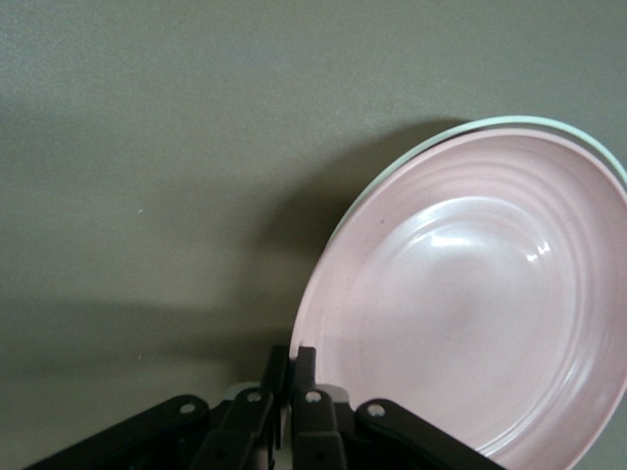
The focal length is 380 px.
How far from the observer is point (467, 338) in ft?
0.633

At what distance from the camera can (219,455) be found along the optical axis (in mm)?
87

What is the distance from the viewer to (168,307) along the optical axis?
0.165 metres

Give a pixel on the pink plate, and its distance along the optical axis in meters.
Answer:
[470, 294], 0.188 meters

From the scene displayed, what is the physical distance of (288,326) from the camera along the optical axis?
0.181 meters

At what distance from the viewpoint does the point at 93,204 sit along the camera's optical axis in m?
0.147

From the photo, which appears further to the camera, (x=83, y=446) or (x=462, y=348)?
(x=462, y=348)

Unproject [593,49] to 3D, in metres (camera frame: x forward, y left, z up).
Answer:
(0.185, -0.136, 0.093)

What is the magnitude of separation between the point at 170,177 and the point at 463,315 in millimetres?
152

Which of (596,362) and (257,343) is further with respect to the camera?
(596,362)

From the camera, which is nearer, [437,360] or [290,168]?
[290,168]

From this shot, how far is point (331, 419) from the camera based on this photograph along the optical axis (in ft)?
0.354

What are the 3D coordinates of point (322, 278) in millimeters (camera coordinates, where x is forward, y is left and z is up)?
(159, -3, -16)

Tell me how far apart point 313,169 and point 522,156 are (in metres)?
0.090

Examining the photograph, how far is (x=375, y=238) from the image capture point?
16.6 centimetres

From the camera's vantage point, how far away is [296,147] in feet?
0.534

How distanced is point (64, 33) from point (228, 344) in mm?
137

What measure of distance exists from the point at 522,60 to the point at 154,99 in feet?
0.545
